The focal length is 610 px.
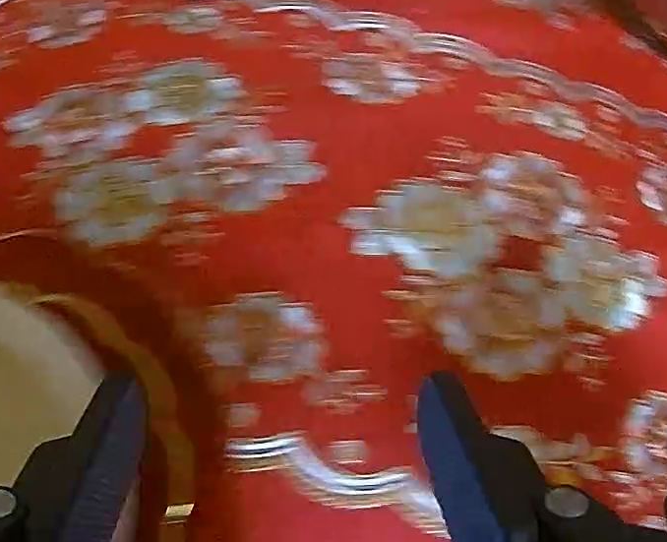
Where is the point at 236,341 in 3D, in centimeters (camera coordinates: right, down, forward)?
(-4.3, 3.2, 26.9)

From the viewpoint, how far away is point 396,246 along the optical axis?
29.7cm

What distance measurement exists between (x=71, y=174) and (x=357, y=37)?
19.1cm

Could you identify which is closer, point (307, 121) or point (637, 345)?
point (637, 345)

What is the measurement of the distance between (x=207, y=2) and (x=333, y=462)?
0.29 meters

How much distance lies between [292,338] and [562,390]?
0.13 metres

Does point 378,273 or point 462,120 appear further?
point 462,120

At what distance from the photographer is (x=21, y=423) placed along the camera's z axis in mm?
186

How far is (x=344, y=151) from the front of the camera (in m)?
0.32

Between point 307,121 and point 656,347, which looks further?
point 307,121

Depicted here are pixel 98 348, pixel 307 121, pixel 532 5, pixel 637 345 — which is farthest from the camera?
pixel 532 5

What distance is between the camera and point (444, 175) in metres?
0.32

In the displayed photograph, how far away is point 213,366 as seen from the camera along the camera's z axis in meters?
0.26

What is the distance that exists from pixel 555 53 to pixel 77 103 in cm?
30.5

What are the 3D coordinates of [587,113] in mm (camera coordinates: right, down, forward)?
(160, -95, 347)

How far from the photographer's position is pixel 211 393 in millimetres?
258

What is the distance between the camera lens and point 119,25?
1.145ft

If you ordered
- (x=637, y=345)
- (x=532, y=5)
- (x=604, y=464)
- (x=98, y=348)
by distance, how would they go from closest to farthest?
1. (x=98, y=348)
2. (x=604, y=464)
3. (x=637, y=345)
4. (x=532, y=5)

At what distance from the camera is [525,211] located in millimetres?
312

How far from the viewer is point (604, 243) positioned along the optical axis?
0.31m

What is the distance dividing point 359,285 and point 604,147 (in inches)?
7.07

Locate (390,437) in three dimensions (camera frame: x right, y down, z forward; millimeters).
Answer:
(25, 72, 257)

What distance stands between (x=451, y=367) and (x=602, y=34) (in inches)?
10.89
